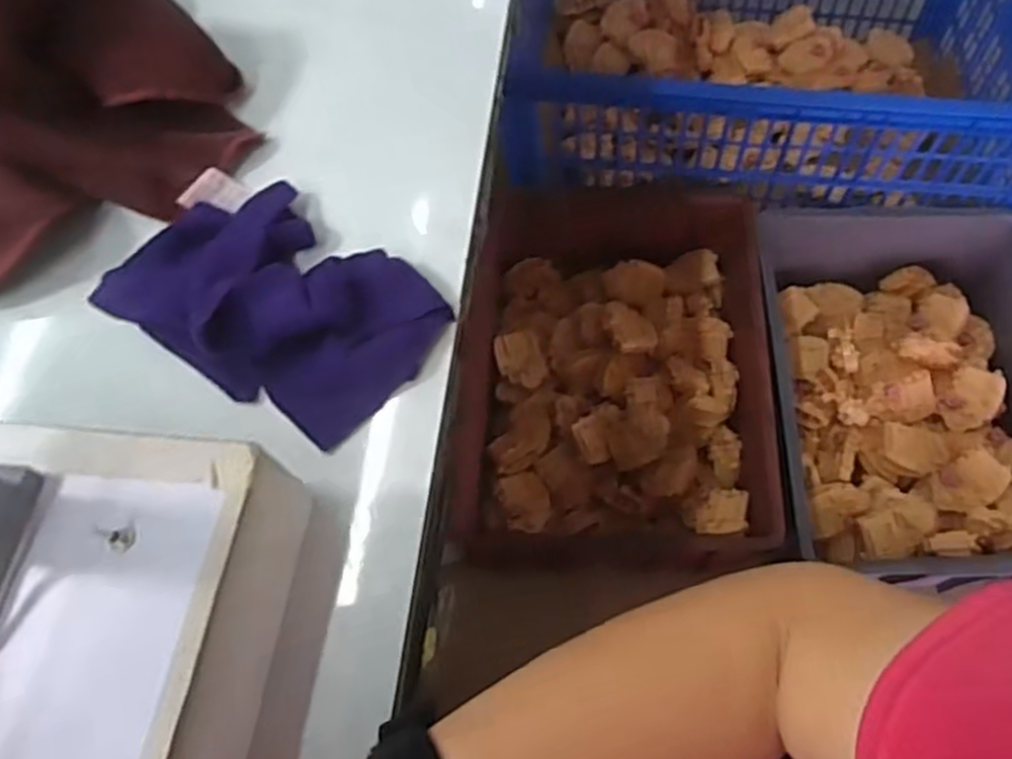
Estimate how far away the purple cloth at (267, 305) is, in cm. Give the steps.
Edge pixels: (161, 229), (401, 387)
Actual size: about 15.2 cm
Size in pixels = sqrt((401 - 161)^2 + (387 - 229)^2) = 287 px
Focal length: about 760 px
Depth = focal length * actual size / size in pixels = 760 * 15.2 / 287 = 40.3 cm
